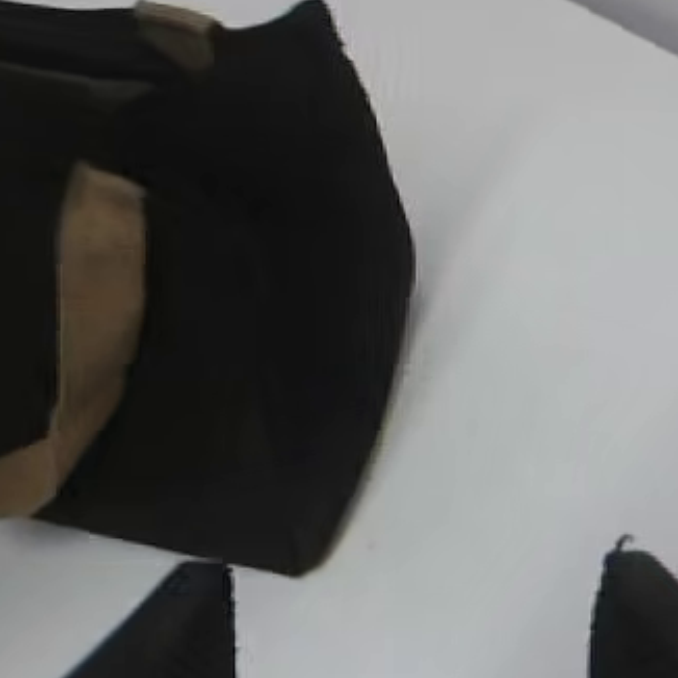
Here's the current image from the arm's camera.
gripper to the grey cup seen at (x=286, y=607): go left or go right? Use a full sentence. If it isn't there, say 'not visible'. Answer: not visible
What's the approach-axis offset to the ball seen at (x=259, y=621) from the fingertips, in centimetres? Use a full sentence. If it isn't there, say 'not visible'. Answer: not visible
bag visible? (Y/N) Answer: Y
